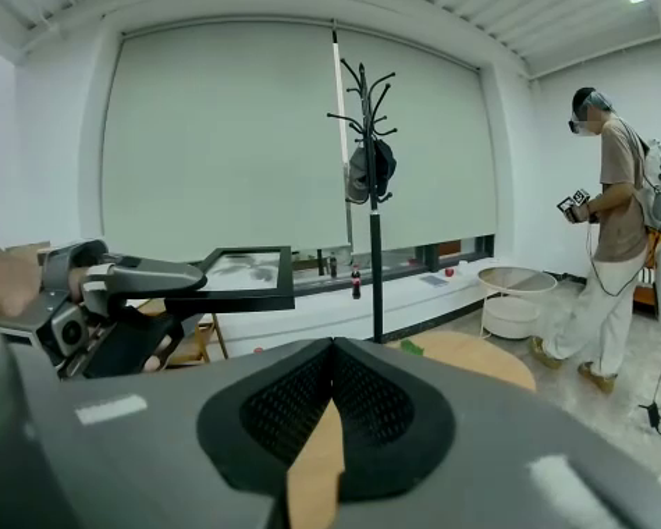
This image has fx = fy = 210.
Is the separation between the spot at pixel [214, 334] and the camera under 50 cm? nope
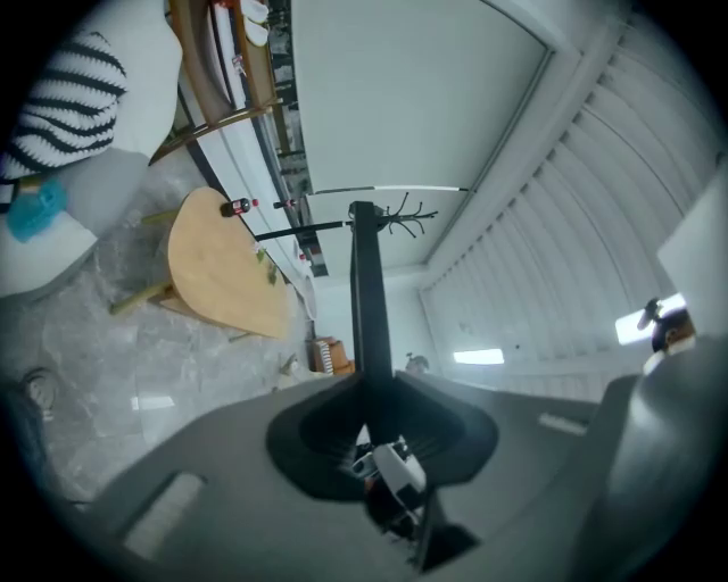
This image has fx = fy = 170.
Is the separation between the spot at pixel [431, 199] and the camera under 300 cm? yep
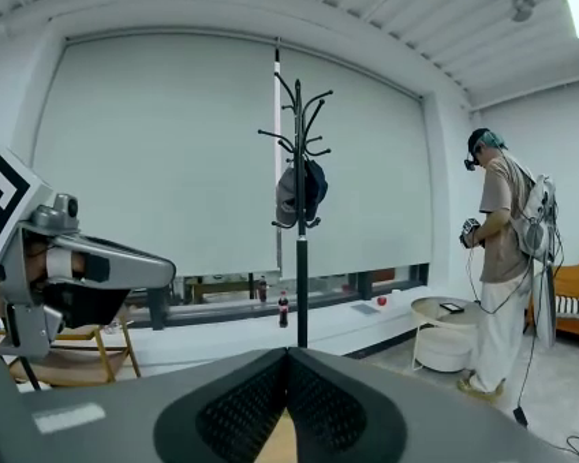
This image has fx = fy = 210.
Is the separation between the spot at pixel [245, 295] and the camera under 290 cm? yep
